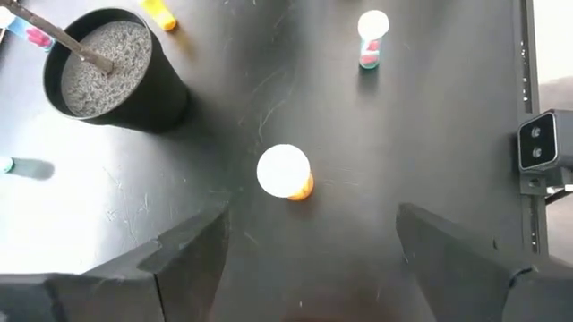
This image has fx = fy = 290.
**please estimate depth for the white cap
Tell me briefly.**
Close to 10.0 inches.

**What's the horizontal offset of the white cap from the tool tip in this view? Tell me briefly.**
0.5 inches to the left or so.

